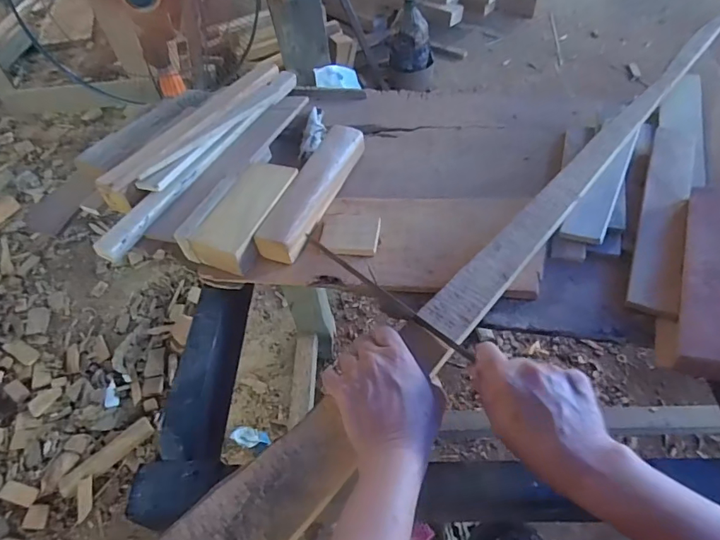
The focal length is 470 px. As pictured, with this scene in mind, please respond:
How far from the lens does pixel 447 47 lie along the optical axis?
2.18 m

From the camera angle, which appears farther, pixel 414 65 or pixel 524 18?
pixel 524 18

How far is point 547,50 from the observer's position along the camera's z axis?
7.158 feet

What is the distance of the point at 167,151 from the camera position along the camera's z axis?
2.024 ft

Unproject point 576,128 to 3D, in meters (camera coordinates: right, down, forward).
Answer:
(0.294, -0.192, 0.635)

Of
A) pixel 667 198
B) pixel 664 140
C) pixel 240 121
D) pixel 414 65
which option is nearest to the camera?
pixel 667 198

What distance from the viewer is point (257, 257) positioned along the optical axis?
54.9cm

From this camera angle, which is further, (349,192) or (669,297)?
(349,192)

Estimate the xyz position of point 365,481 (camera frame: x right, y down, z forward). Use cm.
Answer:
(0.4, 15.4, 34.0)

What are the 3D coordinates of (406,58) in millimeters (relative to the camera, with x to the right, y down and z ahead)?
(191, -864, 1915)

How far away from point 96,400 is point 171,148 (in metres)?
0.93

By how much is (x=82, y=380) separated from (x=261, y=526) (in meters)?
1.15

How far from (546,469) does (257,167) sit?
1.521 ft

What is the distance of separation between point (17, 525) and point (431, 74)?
2.05 metres

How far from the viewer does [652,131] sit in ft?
2.00

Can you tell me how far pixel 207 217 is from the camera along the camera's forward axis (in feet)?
1.79

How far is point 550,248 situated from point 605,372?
30.54 inches

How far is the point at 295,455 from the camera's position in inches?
15.70

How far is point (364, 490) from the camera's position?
334 millimetres

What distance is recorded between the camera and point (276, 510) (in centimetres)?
37.9

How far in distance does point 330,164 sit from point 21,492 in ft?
3.73

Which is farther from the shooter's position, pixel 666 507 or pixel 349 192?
pixel 349 192

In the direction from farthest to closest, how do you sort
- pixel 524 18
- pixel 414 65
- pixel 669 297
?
pixel 524 18
pixel 414 65
pixel 669 297
